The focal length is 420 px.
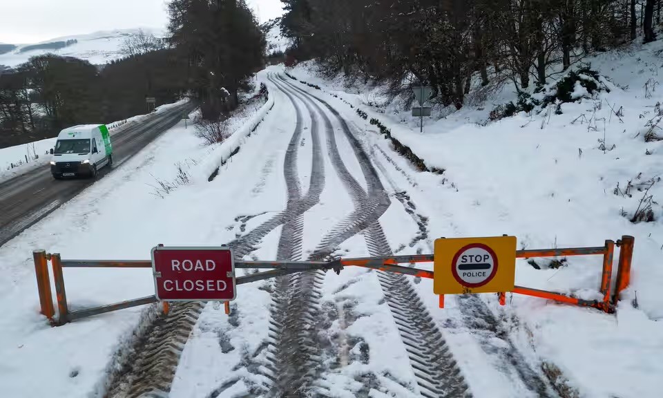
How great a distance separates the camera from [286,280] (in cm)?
705

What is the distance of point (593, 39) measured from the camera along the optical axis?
16.9 meters

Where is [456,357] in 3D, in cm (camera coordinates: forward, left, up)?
(499, -149, -188)

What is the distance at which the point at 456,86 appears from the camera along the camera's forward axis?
70.0 ft

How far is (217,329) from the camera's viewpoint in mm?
5707

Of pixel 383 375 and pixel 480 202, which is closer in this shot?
pixel 383 375

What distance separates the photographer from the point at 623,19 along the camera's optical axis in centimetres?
1800

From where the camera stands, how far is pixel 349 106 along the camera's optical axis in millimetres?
34469

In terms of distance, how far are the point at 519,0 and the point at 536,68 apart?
2893 mm

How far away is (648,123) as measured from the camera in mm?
9523

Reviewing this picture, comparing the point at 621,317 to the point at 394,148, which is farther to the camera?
the point at 394,148

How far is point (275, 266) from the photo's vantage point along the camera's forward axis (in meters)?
5.50

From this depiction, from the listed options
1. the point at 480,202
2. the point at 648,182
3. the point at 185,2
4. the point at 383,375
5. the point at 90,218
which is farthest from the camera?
the point at 185,2

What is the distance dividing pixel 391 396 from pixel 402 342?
0.94 meters

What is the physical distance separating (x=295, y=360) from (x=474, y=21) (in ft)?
64.5

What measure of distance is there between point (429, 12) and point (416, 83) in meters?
4.04

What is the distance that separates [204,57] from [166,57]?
1128cm

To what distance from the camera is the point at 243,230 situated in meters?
9.50

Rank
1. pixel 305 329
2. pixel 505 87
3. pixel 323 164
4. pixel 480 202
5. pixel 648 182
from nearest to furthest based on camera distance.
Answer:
pixel 305 329 < pixel 648 182 < pixel 480 202 < pixel 323 164 < pixel 505 87

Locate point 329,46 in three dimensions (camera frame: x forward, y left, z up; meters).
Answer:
(63.00, 0.36, 22.81)

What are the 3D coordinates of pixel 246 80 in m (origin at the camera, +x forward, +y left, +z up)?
(43.38, 8.80, 12.22)

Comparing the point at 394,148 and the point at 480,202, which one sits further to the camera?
the point at 394,148

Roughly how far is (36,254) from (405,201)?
8088mm
